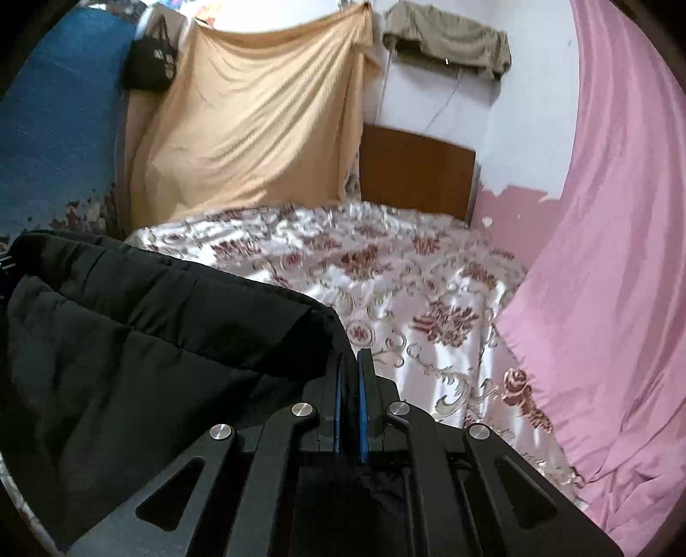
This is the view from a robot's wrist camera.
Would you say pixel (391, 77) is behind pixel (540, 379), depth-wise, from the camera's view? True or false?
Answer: True.
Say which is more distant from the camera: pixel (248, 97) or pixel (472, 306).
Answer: Pixel (248, 97).
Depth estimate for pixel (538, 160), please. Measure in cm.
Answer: About 83.8 cm.
